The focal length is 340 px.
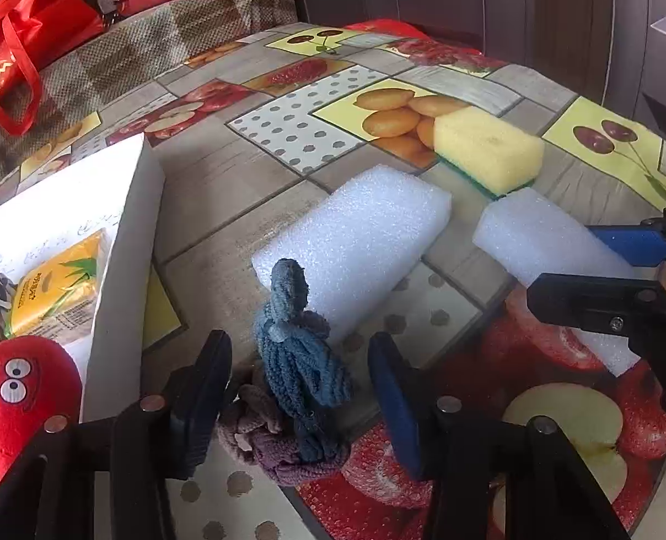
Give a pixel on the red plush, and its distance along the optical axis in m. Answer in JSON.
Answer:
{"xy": [22, 395], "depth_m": 0.063}

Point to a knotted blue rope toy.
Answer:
[297, 356]

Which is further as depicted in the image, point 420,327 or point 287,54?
point 287,54

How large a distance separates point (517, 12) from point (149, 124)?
606mm

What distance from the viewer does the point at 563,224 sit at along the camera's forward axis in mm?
123

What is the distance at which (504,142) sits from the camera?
0.524 feet

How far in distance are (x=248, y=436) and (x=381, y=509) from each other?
0.051 meters

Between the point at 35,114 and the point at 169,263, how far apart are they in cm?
54.6

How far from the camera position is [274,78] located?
1.065ft

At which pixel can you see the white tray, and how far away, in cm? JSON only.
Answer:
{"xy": [127, 252], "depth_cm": 13.9}

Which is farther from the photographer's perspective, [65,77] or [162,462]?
[65,77]

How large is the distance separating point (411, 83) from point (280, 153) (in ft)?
0.493

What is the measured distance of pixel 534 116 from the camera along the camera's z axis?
223 mm

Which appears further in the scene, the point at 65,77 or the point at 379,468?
the point at 65,77

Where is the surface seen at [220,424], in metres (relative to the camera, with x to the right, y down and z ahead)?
(-0.034, 0.049, 0.095)

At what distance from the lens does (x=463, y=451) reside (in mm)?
62

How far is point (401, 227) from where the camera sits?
0.473 feet

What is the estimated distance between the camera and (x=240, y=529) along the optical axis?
89 millimetres

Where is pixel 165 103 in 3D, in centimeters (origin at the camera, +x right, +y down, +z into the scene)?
(-20.3, -20.6, 34.6)

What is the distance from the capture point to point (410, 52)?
12.96 inches
